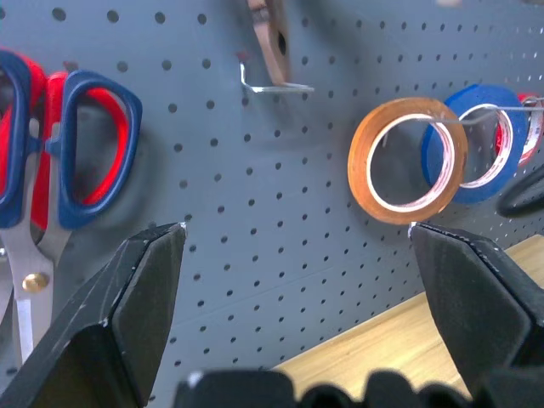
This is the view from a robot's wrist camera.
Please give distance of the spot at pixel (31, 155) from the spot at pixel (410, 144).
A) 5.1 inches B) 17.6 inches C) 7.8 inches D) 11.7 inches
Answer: D) 11.7 inches
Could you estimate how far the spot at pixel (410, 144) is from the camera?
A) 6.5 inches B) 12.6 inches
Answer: B) 12.6 inches
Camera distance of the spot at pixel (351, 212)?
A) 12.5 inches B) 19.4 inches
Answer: A) 12.5 inches
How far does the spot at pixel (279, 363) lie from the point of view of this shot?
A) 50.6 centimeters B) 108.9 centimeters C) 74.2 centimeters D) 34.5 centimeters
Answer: D) 34.5 centimeters
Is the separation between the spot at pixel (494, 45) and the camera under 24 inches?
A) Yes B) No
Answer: A) Yes
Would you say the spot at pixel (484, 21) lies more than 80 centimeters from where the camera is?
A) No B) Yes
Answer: A) No
